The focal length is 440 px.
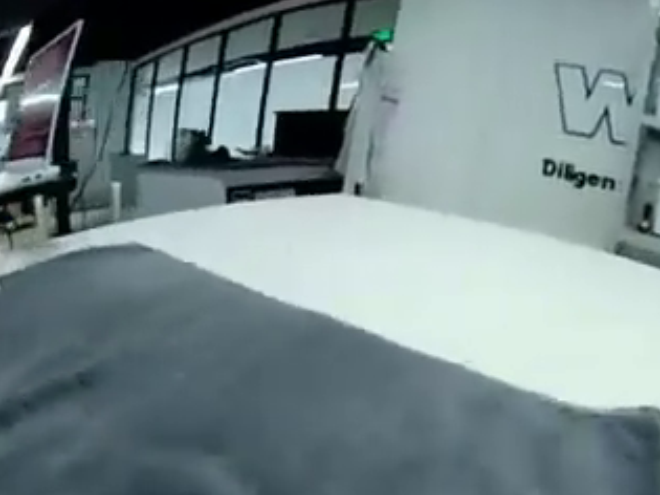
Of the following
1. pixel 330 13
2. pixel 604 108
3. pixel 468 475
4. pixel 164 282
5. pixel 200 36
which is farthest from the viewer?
pixel 200 36

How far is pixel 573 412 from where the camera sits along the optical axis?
0.23 meters

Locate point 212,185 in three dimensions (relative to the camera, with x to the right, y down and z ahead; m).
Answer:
(-0.686, -0.373, 2.501)

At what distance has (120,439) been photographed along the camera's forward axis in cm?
21.1

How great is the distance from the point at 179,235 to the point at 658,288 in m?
0.83

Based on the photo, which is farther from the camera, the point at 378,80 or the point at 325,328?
the point at 378,80

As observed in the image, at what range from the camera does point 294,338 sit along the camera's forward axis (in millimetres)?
341

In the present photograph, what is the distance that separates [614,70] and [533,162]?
791mm

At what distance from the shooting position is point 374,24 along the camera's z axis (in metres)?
3.75

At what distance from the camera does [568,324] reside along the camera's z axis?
1.335 ft

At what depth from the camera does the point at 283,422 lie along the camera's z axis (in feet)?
0.76

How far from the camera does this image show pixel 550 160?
7.914 feet

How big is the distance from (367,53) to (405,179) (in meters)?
0.91

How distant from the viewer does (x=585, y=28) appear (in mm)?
2161

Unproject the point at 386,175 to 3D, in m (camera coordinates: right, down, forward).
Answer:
(0.363, -0.492, 2.976)

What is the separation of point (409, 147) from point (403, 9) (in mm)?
1026

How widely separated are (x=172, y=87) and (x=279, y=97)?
2.43 meters

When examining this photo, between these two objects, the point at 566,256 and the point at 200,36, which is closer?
the point at 566,256

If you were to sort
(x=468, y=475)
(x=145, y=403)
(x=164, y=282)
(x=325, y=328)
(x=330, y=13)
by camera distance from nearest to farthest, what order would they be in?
(x=468, y=475) → (x=145, y=403) → (x=325, y=328) → (x=164, y=282) → (x=330, y=13)

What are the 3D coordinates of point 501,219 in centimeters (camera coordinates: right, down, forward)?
(105.6, -20.1, 263.7)

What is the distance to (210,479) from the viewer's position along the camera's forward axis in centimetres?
18.7

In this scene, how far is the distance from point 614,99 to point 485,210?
1.08 m
